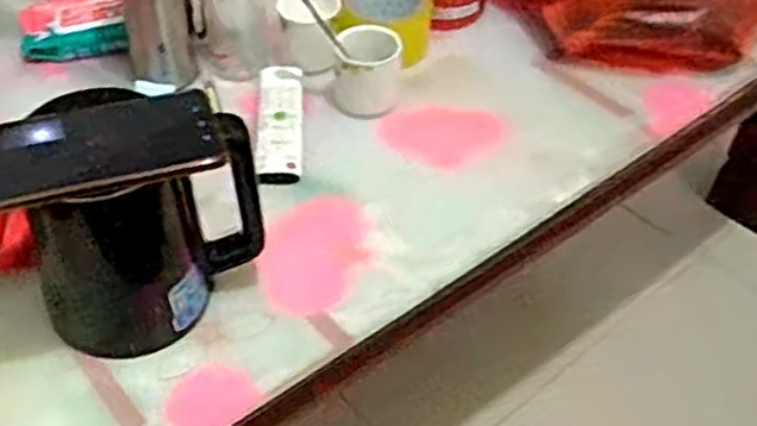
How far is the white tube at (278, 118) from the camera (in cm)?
81.9
